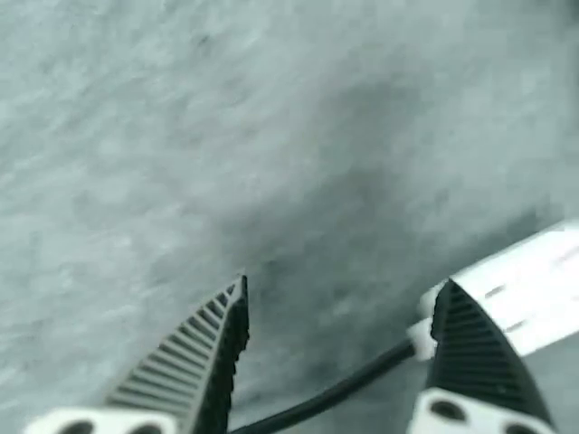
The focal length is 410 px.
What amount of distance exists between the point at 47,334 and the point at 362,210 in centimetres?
12.5

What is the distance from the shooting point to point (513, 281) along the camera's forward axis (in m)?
0.123

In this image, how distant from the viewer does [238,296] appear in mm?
113

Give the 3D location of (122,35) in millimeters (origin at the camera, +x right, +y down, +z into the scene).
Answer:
(-66, -73, 164)

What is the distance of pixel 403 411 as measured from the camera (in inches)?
5.26

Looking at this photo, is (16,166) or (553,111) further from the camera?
(16,166)

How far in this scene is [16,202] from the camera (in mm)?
160

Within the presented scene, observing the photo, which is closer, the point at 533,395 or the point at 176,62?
the point at 533,395

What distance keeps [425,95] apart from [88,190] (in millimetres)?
130

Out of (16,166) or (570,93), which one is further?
(16,166)

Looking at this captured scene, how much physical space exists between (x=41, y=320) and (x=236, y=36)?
13.0cm

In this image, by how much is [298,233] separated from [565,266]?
0.271ft

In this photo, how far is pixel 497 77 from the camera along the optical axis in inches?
5.55

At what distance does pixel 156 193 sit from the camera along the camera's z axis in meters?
0.154

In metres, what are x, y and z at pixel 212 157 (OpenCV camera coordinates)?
(-0.028, -0.023, 0.153)

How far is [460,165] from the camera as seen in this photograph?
140 mm

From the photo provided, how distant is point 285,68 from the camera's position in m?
0.152
